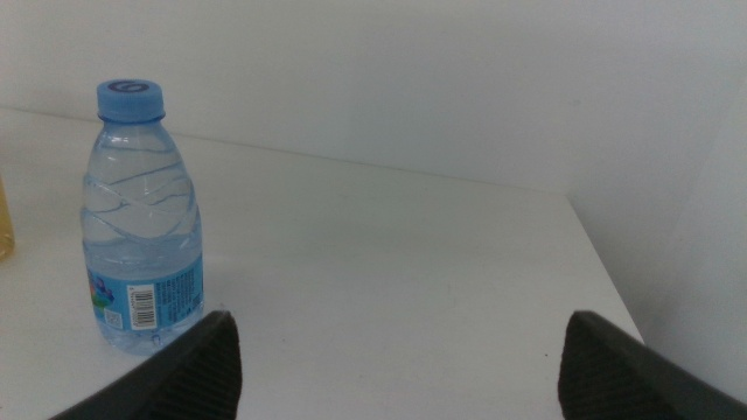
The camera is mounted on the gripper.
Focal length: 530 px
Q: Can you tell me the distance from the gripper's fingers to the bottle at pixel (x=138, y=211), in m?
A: approximately 0.217 metres
